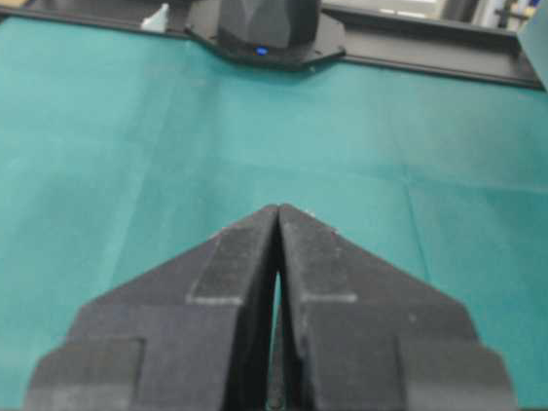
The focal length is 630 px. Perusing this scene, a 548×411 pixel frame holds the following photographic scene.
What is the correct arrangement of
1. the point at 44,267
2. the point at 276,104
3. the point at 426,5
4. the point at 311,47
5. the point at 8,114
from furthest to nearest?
the point at 426,5, the point at 311,47, the point at 276,104, the point at 8,114, the point at 44,267

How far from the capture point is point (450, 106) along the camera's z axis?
76.5cm

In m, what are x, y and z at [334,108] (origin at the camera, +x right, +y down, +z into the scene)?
(0.069, -0.110, 0.718)

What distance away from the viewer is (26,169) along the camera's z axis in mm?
547

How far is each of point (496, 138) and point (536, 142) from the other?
0.163 ft

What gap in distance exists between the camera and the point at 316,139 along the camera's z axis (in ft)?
2.16

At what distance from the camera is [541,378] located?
0.45 m

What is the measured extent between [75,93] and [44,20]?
0.19 m

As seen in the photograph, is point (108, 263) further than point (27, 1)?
No

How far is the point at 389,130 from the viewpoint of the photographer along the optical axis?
697 millimetres

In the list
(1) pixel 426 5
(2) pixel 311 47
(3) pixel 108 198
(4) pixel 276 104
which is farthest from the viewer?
(1) pixel 426 5

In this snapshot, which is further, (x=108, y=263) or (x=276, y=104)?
(x=276, y=104)

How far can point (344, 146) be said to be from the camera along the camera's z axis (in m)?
0.65

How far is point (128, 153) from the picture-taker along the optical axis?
589 mm

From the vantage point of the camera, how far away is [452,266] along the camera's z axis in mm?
529

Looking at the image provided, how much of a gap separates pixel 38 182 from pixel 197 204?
0.442 ft

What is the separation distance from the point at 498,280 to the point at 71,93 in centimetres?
45.8

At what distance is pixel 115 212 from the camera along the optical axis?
519mm

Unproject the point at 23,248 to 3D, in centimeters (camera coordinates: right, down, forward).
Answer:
(-18.6, 3.2, 47.2)

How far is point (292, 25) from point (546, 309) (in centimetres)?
44.9

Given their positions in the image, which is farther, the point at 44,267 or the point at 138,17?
the point at 138,17

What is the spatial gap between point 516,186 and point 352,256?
1.930 feet

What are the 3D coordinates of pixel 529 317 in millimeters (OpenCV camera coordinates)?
(200, 88, 492)
